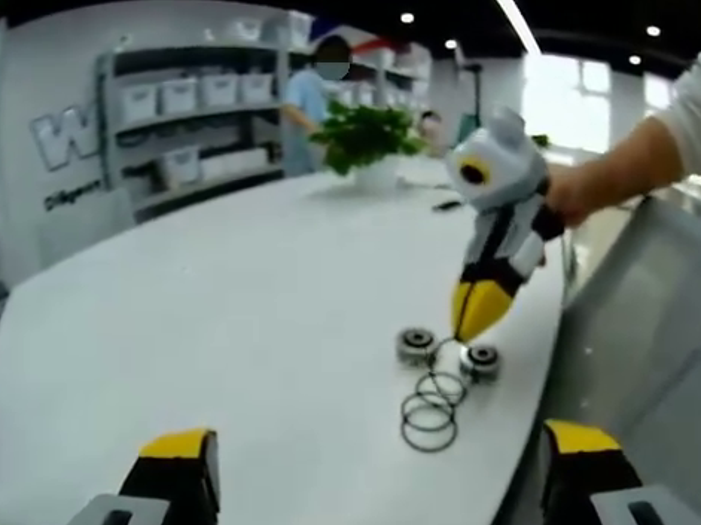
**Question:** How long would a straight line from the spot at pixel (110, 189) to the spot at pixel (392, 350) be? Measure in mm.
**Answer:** 2409 mm

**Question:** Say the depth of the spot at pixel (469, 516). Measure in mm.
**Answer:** 142 mm

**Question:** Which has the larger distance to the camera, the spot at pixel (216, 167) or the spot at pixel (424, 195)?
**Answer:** the spot at pixel (216, 167)

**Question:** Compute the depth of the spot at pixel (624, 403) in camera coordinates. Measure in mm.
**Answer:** 157 mm

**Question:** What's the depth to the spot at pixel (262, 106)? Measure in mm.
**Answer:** 2208 mm

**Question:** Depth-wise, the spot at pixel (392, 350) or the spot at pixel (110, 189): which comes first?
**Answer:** the spot at pixel (392, 350)

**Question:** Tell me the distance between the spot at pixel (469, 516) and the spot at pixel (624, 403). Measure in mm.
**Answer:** 149 mm

